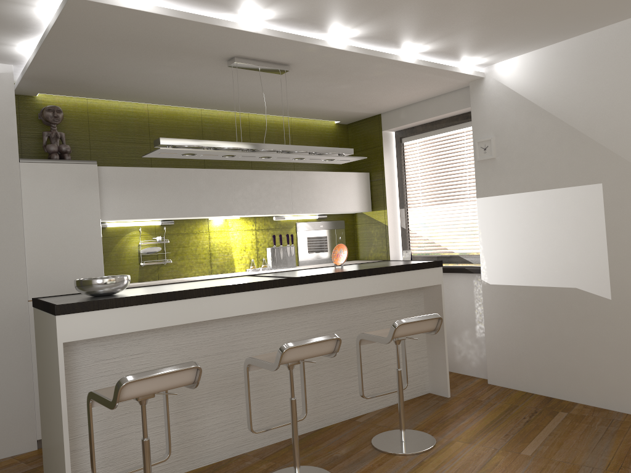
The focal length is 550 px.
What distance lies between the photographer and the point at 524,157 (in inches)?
174

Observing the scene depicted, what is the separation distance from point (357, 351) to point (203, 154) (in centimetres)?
167

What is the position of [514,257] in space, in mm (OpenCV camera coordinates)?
(1659, 172, 4548)

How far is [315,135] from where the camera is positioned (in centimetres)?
606

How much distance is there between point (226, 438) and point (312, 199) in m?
2.72

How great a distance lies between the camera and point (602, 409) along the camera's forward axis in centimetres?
401

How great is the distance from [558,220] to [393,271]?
4.41 ft

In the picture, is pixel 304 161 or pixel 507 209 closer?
pixel 304 161

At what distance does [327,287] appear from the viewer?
12.5 feet

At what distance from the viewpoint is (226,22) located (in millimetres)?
3231

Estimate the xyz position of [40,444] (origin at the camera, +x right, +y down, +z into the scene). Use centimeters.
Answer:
(-198, 150, 393)

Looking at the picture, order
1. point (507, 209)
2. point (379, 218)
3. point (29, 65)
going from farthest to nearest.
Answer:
point (379, 218)
point (507, 209)
point (29, 65)

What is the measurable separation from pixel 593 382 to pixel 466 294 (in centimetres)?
134

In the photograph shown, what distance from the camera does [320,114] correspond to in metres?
5.71

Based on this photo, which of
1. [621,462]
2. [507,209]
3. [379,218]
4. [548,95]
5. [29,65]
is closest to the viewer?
[621,462]

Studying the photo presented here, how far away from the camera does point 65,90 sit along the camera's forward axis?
4.31 m

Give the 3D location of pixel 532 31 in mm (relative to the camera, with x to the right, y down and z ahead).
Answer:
(1533, -1454, 3867)

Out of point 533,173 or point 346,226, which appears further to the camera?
point 346,226

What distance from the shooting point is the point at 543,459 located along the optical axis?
3.23 m

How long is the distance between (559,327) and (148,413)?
3088 mm

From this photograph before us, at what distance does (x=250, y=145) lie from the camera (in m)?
3.80

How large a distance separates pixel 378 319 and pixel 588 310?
5.12 ft

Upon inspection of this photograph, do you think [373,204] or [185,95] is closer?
[185,95]
